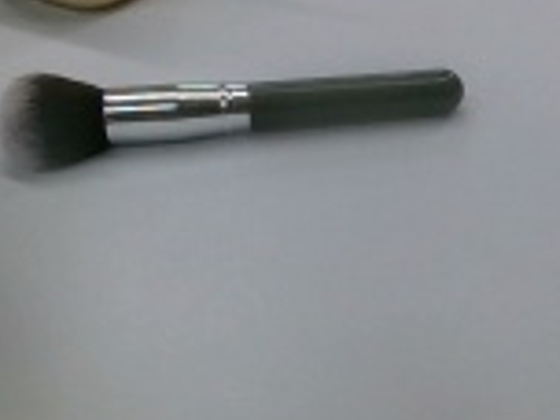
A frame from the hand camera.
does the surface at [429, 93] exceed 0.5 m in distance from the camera no
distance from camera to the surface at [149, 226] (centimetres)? 25.4 cm
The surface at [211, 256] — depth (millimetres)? 242 mm
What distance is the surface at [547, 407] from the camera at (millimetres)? 194 mm
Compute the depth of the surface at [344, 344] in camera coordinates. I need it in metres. 0.213 m
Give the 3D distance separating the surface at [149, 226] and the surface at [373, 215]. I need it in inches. 2.8 in
